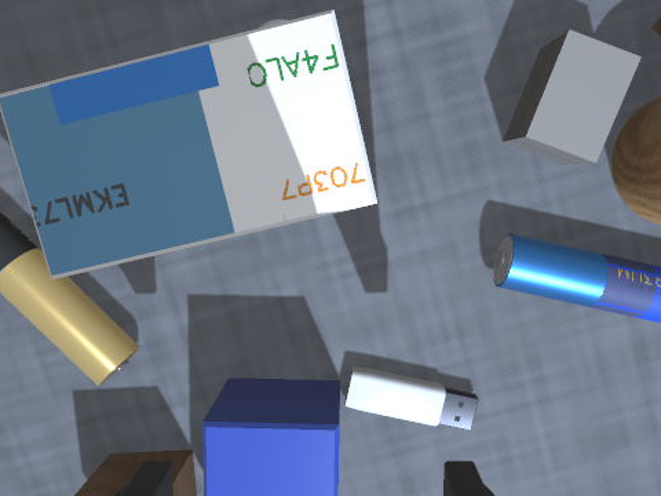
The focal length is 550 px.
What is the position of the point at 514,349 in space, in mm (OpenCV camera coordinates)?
(65, 36, 195)

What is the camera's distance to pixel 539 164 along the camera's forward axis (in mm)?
187

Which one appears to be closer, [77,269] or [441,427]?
[77,269]

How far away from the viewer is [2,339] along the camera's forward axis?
0.20 meters

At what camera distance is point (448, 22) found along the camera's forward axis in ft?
0.60

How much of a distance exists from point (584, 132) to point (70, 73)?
16.7 centimetres

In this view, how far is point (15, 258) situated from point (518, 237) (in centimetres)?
16.3

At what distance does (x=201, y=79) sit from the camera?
10.3 centimetres

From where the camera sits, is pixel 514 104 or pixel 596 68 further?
pixel 514 104

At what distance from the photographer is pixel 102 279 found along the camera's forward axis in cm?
19.6

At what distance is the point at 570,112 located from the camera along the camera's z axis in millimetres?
162

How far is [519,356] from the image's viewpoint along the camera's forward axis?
196 millimetres

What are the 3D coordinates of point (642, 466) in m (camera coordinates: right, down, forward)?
(0.113, 0.079, 0.200)

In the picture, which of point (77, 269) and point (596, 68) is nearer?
point (77, 269)

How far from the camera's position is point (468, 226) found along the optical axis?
190mm

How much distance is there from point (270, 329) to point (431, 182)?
77 mm

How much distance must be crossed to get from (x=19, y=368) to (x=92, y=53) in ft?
0.38
